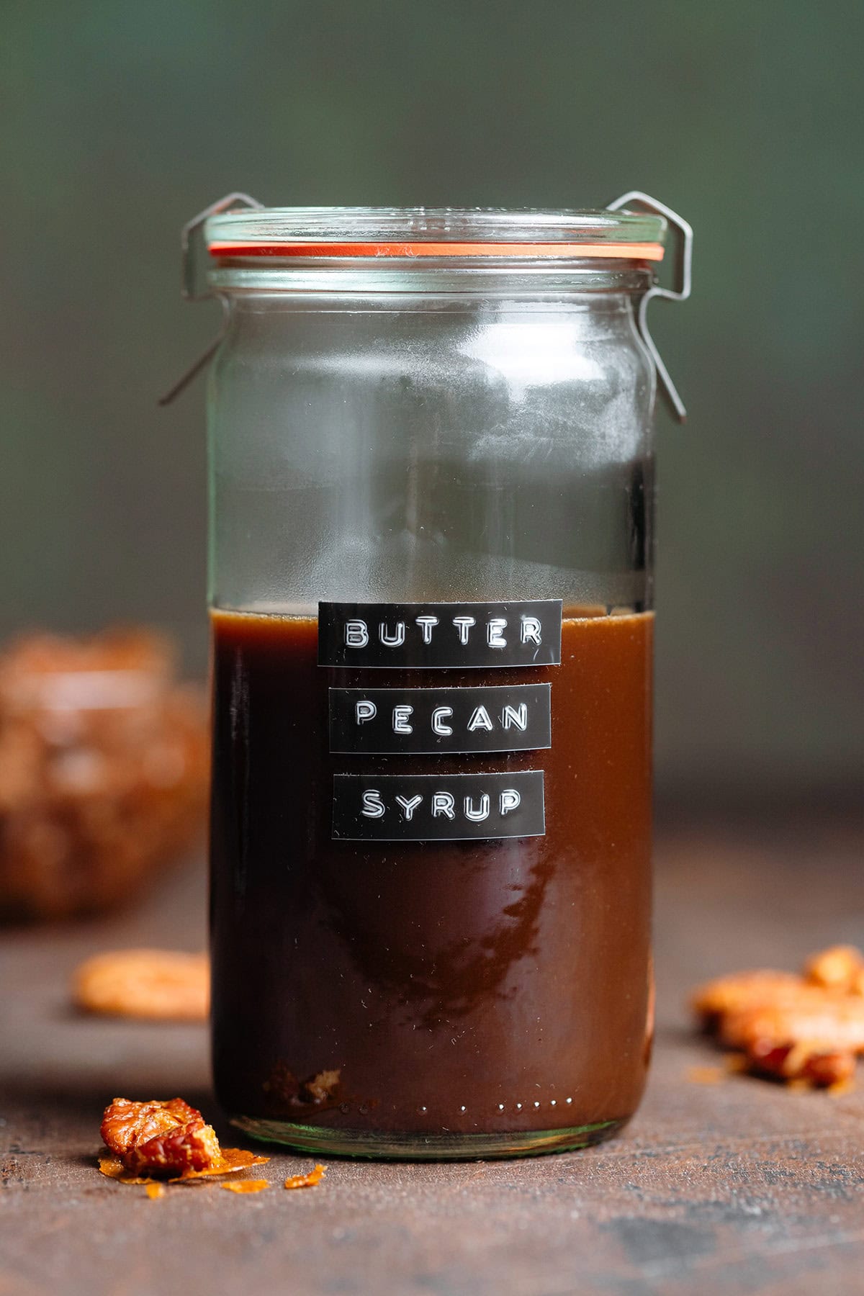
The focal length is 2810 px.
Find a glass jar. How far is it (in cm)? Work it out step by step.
Position in the image: (432, 675)
Opposite edges: (432, 215), (432, 1155)
Size in the image = 1155 − 215 = 940 px
True size ≈ 12.9 cm
Distance = focal length × true size / size in the image = 2810 × 12.9 / 940 = 38.6 cm
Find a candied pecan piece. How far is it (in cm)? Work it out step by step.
Position in the image: (145, 984)
Opposite edges: (73, 981), (209, 986)
Size in the image = √((209 − 73)² + (986 − 981)²) = 136 px
True size ≈ 2.4 cm
Distance = focal length × true size / size in the image = 2810 × 2.4 / 136 = 49.6 cm
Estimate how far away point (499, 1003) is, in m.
0.385
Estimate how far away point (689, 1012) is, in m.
0.487
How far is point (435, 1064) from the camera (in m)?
0.383
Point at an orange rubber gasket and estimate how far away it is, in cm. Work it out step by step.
Position in the image: (443, 249)
Opposite edges: (210, 249), (661, 249)
Size in the image = 661 − 210 = 451 px
True size ≈ 6.1 cm
Distance = focal length × true size / size in the image = 2810 × 6.1 / 451 = 38.0 cm
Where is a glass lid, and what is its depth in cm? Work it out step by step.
Position in the image: (434, 231)
Opposite edges: (205, 231), (664, 235)
Size in the image = √((664 − 205)² + (235 − 231)²) = 459 px
True size ≈ 6.2 cm
Distance = focal length × true size / size in the image = 2810 × 6.2 / 459 = 38.0 cm
